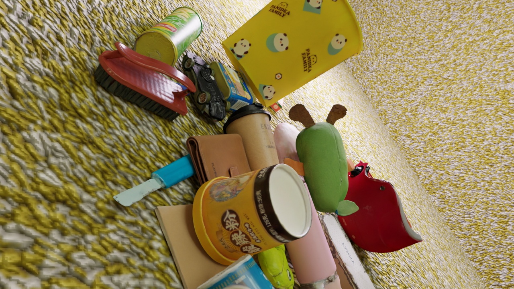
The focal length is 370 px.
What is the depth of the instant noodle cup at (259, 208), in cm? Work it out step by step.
Edge pixels: (195, 231), (306, 189)
True size across the line of sight ≈ 15.3 cm
Size in pixels = sqrt((306 - 195)^2 + (231 - 189)^2) = 119 px
Distance = focal length * true size / size in pixels = 370 * 15.3 / 119 = 47.6 cm
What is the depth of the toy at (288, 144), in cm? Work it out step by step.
Edge pixels: (284, 122), (283, 162)
True size across the line of sight ≈ 9.2 cm
Size in pixels = sqrt((284 - 283)^2 + (162 - 122)^2) = 40 px
Distance = focal length * true size / size in pixels = 370 * 9.2 / 40 = 85.1 cm
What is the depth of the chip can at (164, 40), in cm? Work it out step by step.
Edge pixels: (191, 8), (150, 57)
True size across the line of sight ≈ 12.1 cm
Size in pixels = sqrt((191 - 150)^2 + (57 - 8)^2) = 64 px
Distance = focal length * true size / size in pixels = 370 * 12.1 / 64 = 70.0 cm
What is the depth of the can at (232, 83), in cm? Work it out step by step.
Edge pixels: (213, 61), (235, 110)
True size across the line of sight ≈ 11.3 cm
Size in pixels = sqrt((235 - 213)^2 + (110 - 61)^2) = 54 px
Distance = focal length * true size / size in pixels = 370 * 11.3 / 54 = 77.4 cm
